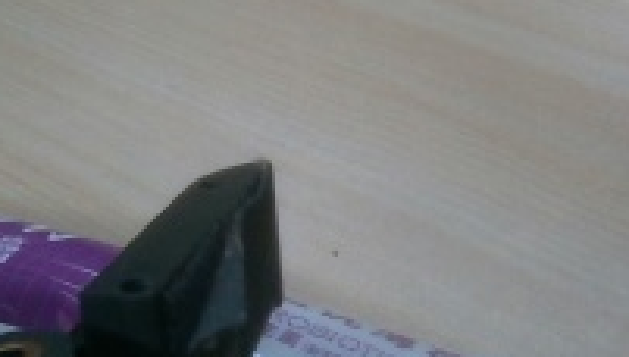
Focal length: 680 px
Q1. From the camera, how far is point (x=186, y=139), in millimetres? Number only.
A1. 189

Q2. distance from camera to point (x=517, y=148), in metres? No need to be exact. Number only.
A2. 0.16

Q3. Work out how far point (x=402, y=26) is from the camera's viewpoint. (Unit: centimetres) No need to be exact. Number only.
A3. 19

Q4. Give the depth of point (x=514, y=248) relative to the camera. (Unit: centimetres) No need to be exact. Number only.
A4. 15

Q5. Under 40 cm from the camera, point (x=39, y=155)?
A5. yes

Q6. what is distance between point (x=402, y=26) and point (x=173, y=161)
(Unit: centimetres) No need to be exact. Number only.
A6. 7

